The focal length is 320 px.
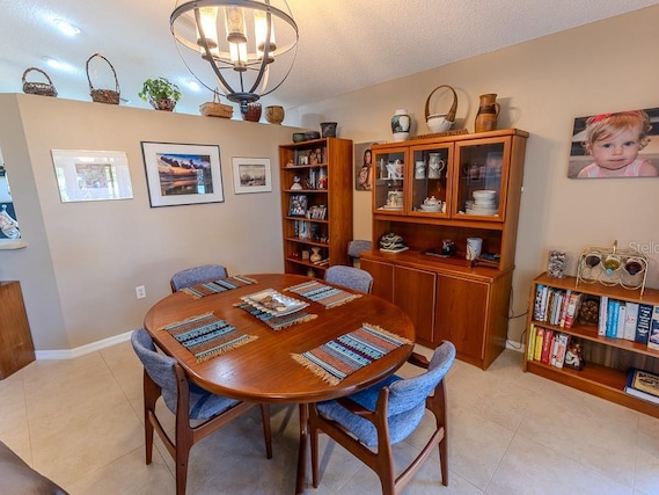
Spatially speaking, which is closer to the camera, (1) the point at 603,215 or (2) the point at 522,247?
(1) the point at 603,215

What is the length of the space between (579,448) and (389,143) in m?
2.44

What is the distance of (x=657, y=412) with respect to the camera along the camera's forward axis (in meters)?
1.91

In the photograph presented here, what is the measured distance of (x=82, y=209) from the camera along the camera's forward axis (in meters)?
2.59

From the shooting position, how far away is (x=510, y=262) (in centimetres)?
249

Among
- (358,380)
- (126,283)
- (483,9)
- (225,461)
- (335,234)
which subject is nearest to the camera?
(358,380)

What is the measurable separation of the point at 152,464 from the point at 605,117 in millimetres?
3336

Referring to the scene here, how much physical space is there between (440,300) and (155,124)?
2.91m

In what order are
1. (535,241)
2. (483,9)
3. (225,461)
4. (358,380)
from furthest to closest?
(535,241)
(483,9)
(225,461)
(358,380)

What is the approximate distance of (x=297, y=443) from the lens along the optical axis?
1783 millimetres

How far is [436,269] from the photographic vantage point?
2499 millimetres

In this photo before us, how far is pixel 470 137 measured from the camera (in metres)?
2.30

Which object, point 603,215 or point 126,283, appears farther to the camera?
point 126,283

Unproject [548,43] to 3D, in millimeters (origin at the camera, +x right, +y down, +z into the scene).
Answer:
(1498, -1397, 2187)

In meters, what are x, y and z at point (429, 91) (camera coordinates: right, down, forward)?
(0.88, -1.39, 2.82)

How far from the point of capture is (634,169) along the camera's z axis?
1.98m

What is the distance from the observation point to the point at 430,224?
2.98m

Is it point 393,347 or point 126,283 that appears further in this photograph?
point 126,283

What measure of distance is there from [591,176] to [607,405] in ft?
4.84

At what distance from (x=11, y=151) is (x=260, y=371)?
104 inches

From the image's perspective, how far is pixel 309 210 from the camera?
147 inches

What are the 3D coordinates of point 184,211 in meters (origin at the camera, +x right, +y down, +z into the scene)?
(-1.44, -0.36, 3.13)

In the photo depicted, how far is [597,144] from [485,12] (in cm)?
112
